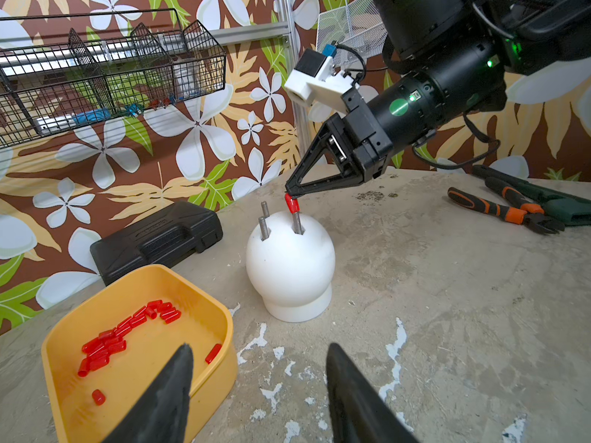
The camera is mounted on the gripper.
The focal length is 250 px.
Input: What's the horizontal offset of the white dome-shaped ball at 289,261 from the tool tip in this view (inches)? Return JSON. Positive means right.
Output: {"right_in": 1.3}
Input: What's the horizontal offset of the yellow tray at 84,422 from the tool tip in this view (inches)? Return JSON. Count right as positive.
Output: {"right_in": -7.0}
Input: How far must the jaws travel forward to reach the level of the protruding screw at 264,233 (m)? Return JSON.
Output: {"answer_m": 0.190}
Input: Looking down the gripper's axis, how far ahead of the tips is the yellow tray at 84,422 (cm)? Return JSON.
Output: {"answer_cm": 7.3}
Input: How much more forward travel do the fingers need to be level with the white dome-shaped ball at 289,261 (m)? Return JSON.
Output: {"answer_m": 0.166}
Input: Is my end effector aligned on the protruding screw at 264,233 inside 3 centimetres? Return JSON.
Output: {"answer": false}
